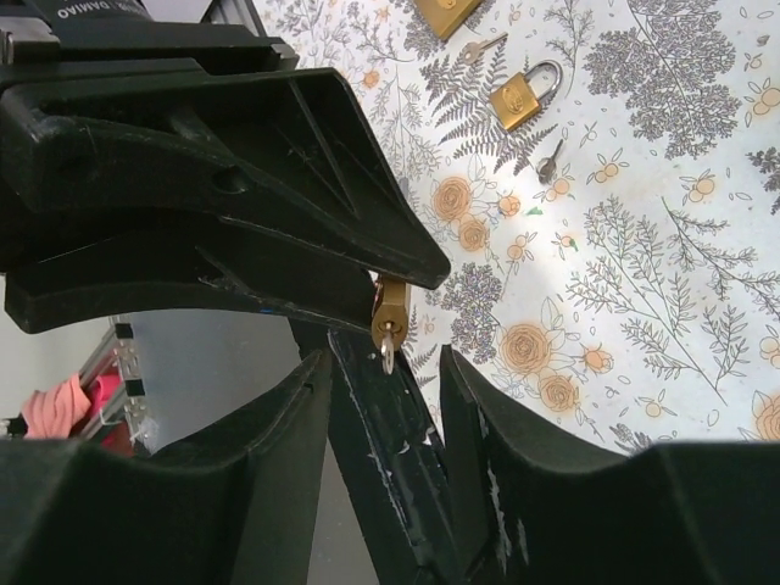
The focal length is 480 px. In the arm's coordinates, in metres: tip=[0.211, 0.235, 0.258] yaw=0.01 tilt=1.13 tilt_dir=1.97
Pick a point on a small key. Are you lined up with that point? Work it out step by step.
Small key: pixel (475, 49)
Going straight down, the gripper lands at: (603, 356)
Gap right in the picture ≈ -0.091 m
Gap up in the picture ≈ 0.268 m
Picture right, in the arm's axes = (cos(yaw), sin(yaw)) = (cos(0.01), sin(0.01)) = (1.000, 0.010)
Picture up, in the arm's axes = (-sin(yaw), cos(yaw)) = (-0.010, 1.000)
Move = gap right * picture right + gap up * picture up = -0.091 * (1.000, 0.010) + 0.268 * (-0.010, 1.000) = (-0.094, 0.267) m
Goal = tip + move = (0.211, 0.235) + (-0.094, 0.267) = (0.117, 0.502) m
Length of the move = sqrt((-0.094)^2 + 0.267^2) = 0.283 m
Lined up (within 0.02 m)? 0.283 >= 0.02, so no
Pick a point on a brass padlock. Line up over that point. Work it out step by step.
Brass padlock: pixel (516, 102)
Going straight down, the gripper lands at: (603, 356)
Gap right in the picture ≈ -0.052 m
Gap up in the picture ≈ 0.201 m
Picture right, in the arm's axes = (cos(yaw), sin(yaw)) = (cos(0.01), sin(0.01)) = (1.000, 0.010)
Picture up, in the arm's axes = (-sin(yaw), cos(yaw)) = (-0.010, 1.000)
Move = gap right * picture right + gap up * picture up = -0.052 * (1.000, 0.010) + 0.201 * (-0.010, 1.000) = (-0.054, 0.200) m
Goal = tip + move = (0.211, 0.235) + (-0.054, 0.200) = (0.157, 0.435) m
Length of the move = sqrt((-0.054)^2 + 0.200^2) = 0.207 m
Already lined up (within 0.02 m)? 0.207 >= 0.02, so no
